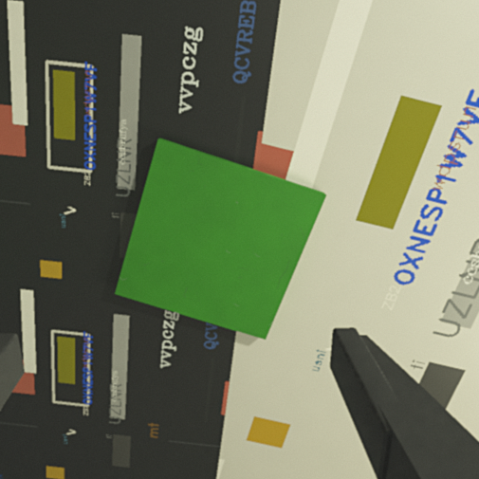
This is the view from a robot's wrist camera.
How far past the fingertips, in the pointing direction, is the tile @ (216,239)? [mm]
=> 137
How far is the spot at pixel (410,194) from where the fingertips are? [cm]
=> 18.8
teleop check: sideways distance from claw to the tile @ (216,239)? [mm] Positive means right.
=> 13
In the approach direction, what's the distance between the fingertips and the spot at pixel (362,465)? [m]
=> 0.137
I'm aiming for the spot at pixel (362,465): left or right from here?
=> right
